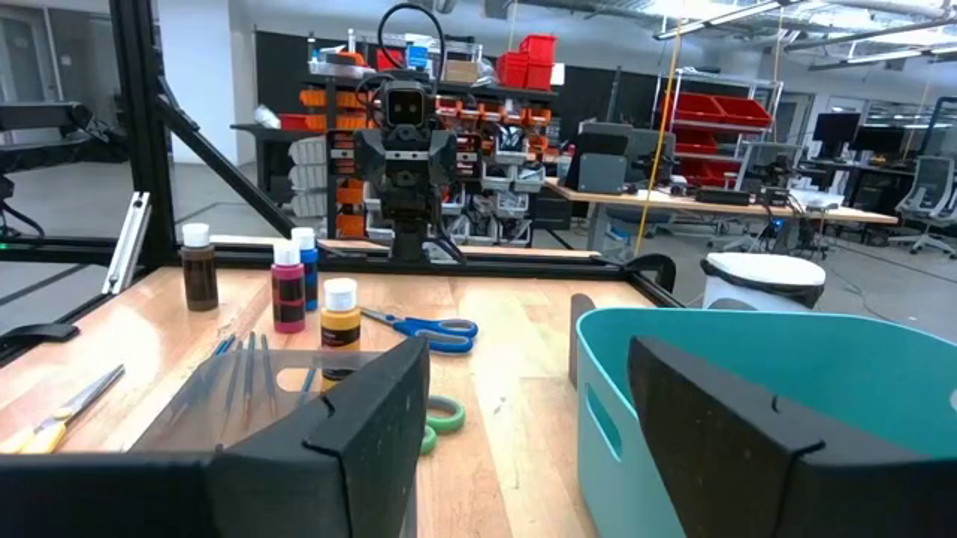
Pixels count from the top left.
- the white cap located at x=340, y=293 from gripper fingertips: 342 mm
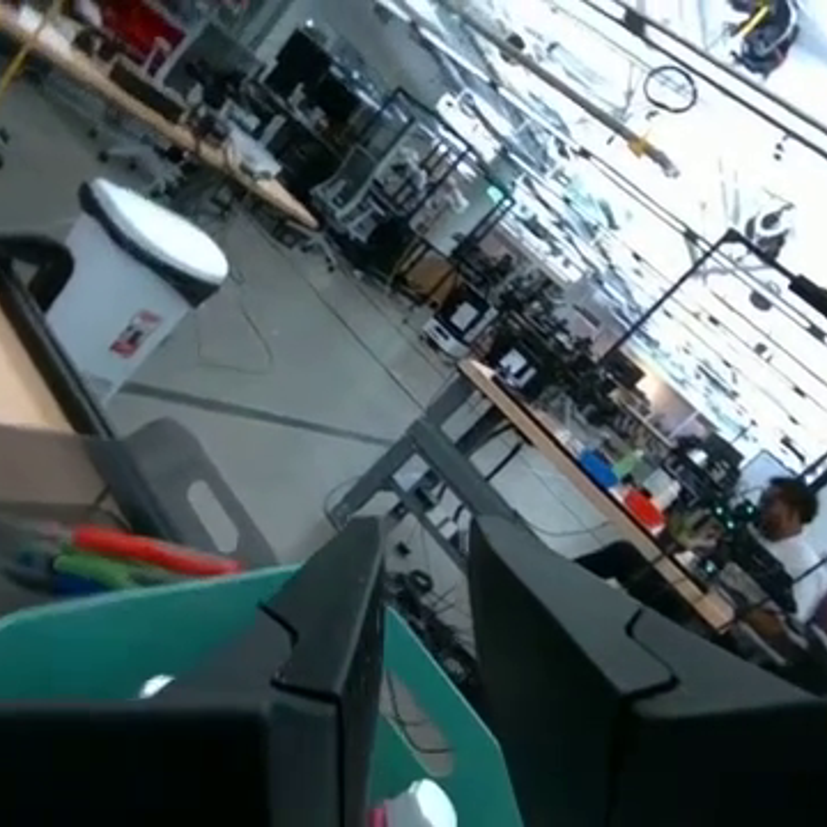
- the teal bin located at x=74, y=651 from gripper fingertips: 204 mm
